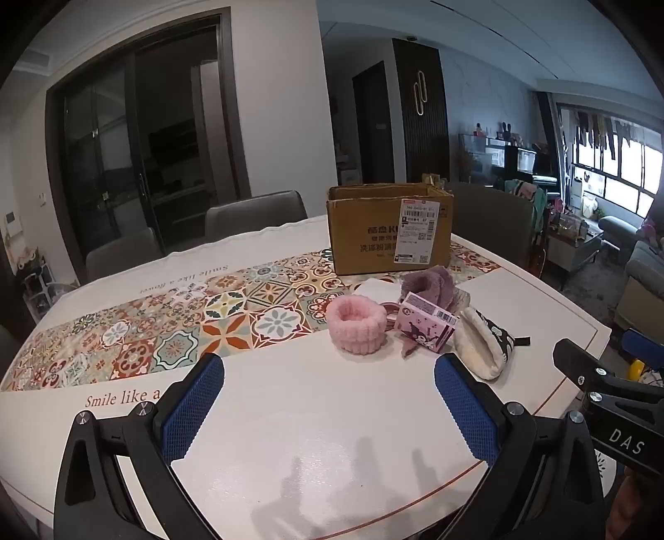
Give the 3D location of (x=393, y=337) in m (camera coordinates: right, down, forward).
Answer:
(0.088, 0.073, 0.334)

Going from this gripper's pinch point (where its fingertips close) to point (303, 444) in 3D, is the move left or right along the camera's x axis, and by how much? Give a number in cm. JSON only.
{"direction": "left", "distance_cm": 2.5}

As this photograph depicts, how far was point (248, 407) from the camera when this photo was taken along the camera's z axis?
0.835 feet

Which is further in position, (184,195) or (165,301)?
(184,195)

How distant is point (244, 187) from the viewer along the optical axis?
1.477 metres

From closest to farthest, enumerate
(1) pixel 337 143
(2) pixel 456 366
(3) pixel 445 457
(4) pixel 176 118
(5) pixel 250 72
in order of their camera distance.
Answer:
(2) pixel 456 366, (3) pixel 445 457, (5) pixel 250 72, (4) pixel 176 118, (1) pixel 337 143

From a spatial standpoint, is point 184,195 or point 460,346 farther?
point 184,195

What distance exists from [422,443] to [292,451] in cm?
12.5

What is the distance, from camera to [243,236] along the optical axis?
2.597 feet

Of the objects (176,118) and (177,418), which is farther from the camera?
(176,118)

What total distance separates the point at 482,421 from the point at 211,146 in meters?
1.879

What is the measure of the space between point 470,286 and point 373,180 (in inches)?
132.09

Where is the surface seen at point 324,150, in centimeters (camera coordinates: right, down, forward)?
(-3.1, -86.6, 151.0)

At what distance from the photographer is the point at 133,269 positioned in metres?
0.699

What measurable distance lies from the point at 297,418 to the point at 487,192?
28.18 inches

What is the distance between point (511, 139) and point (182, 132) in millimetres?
4696

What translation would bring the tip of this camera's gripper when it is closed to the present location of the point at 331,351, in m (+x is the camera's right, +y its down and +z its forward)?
(0.004, 0.054, 0.194)

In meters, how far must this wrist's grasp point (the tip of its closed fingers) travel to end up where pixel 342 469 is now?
0.146

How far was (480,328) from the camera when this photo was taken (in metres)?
0.250

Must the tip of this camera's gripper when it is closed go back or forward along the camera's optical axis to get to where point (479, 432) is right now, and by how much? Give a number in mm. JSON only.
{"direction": "back", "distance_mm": 68}

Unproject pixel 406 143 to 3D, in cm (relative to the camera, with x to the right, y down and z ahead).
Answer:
(83.3, -151.2, 238.0)

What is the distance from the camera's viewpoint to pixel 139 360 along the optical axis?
32.3cm

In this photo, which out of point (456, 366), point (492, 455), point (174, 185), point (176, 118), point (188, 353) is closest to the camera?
point (492, 455)

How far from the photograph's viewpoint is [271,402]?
0.855ft

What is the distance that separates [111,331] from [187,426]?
53.2 centimetres

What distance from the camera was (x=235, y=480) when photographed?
0.176 m

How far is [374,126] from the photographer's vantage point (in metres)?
2.940
